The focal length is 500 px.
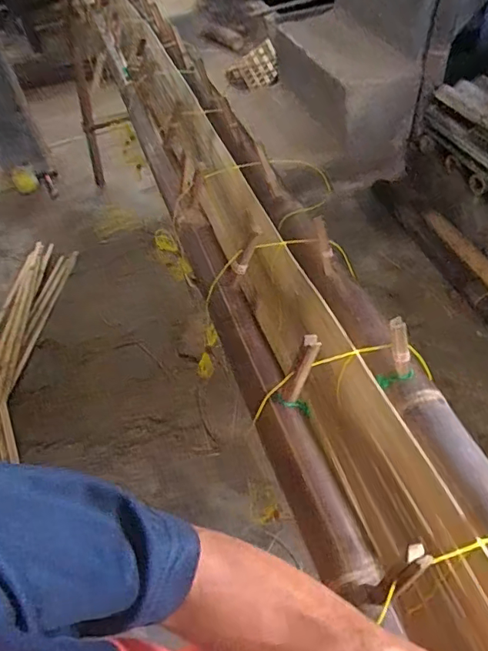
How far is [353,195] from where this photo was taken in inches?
87.18

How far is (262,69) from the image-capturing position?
2667 mm

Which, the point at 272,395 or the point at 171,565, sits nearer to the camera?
the point at 171,565

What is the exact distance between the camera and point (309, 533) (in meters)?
0.41

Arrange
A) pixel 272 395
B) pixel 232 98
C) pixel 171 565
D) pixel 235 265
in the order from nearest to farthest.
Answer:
pixel 171 565, pixel 272 395, pixel 235 265, pixel 232 98

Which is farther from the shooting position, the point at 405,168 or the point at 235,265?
the point at 405,168

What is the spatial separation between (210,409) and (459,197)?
1244 millimetres

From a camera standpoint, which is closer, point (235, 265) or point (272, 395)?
point (272, 395)

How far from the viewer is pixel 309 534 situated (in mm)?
413

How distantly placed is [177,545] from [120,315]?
1559 mm

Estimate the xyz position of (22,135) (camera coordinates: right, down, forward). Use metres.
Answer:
(-0.978, -0.842, 2.211)

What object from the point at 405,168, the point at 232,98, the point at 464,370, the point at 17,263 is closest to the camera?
the point at 464,370

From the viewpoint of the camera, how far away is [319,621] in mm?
279

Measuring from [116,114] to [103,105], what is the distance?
0.10m

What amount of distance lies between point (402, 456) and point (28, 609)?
32.7cm

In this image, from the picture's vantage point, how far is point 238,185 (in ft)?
2.46

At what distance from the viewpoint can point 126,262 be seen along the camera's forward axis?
1.88 m

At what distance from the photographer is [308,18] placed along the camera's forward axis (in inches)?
92.96

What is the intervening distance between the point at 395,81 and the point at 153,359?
5.044 ft

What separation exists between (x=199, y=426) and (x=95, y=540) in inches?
48.30

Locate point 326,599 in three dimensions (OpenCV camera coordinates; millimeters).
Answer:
(49, 161, 295)

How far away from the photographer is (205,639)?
1.006ft

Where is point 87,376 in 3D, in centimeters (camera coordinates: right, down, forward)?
(-50.7, 16.6, 161.9)
